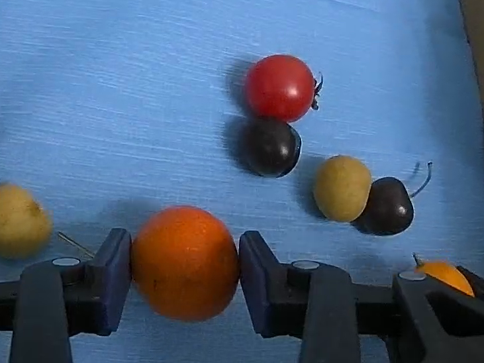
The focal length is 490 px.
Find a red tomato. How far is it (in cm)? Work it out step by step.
Position in the image: (281, 85)
Edge pixels: (246, 79), (315, 94)
Size in the image = sqrt((315 - 246)^2 + (94 - 79)^2) = 71 px
Actual size ≈ 3.3 cm
Depth = focal length * actual size / size in the image = 490 * 3.3 / 71 = 22.8 cm
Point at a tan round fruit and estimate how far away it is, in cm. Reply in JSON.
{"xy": [12, 222], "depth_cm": 16.2}
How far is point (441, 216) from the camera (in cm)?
23.5
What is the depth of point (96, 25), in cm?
23.0
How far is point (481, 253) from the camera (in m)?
0.232
